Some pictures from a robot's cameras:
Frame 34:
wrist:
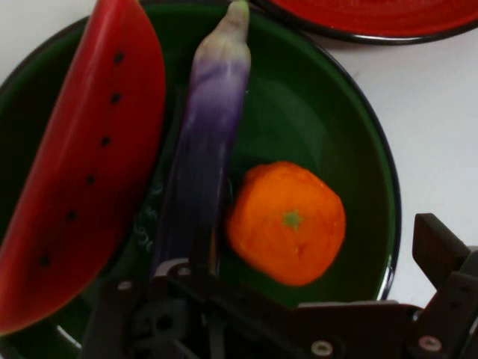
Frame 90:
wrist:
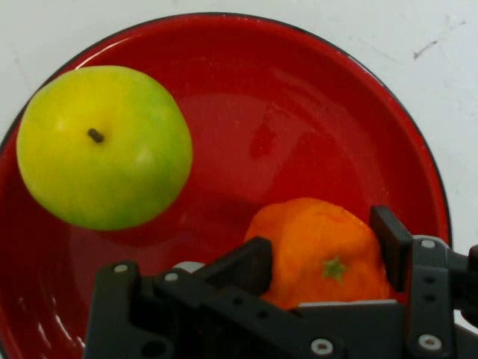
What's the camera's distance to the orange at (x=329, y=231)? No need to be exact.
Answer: About 170mm.
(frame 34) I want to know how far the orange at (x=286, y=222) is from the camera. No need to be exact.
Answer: It's about 210mm away.
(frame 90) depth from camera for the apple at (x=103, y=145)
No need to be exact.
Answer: Roughly 187mm.
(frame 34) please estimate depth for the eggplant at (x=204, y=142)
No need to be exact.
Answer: Depth: 210mm.
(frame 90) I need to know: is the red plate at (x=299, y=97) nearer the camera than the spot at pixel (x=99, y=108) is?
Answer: no
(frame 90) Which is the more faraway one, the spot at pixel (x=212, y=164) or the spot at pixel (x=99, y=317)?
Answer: Looks like the spot at pixel (x=212, y=164).
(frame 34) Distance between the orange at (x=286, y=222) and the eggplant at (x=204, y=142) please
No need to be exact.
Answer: 53mm or so.
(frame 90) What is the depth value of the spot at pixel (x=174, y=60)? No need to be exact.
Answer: I'd estimate 253mm.
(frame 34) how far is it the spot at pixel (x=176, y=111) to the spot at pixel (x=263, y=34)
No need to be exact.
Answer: approx 60mm
